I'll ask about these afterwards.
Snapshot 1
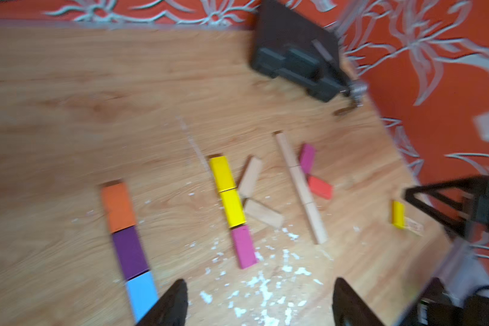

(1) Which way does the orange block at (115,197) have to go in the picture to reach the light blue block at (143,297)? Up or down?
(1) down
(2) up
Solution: (1) down
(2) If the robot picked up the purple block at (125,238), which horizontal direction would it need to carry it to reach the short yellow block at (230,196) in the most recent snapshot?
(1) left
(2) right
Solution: (2) right
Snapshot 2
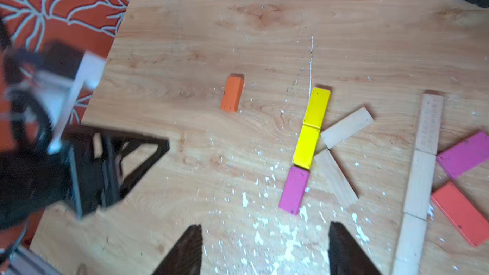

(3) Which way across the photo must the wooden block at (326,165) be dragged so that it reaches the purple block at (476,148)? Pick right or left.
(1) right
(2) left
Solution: (1) right
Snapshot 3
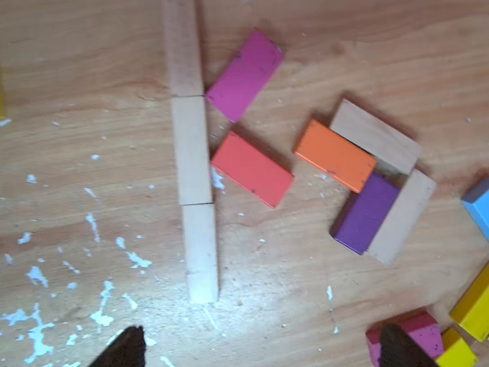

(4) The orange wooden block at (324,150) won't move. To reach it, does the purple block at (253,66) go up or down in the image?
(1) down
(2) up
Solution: (1) down
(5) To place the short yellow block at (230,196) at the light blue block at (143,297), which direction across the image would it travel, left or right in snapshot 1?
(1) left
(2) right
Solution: (1) left
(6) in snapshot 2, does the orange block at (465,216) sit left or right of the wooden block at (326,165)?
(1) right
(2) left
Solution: (1) right
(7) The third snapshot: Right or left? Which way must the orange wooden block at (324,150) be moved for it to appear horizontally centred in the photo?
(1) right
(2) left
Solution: (2) left
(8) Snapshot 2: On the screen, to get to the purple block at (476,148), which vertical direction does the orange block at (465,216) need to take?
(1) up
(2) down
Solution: (1) up
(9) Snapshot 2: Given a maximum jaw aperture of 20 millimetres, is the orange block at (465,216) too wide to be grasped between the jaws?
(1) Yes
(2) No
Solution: (1) Yes
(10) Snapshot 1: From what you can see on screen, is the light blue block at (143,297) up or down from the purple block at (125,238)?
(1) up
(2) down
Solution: (2) down
